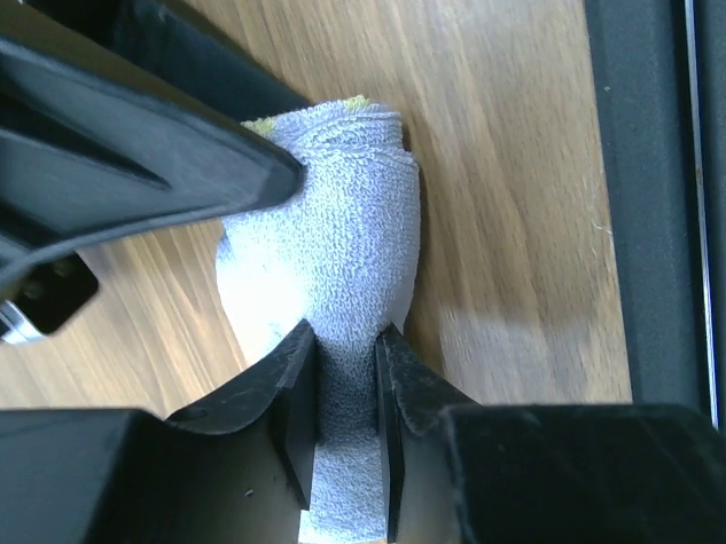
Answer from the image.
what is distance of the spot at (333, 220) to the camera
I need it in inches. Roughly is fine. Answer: 5in
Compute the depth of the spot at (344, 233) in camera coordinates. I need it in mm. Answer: 132mm
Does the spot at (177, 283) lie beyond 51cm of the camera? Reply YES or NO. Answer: NO
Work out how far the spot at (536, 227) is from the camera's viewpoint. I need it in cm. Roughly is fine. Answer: 14cm
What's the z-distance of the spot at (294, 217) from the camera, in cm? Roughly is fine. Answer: 13cm
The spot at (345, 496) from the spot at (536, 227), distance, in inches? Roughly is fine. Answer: 4in
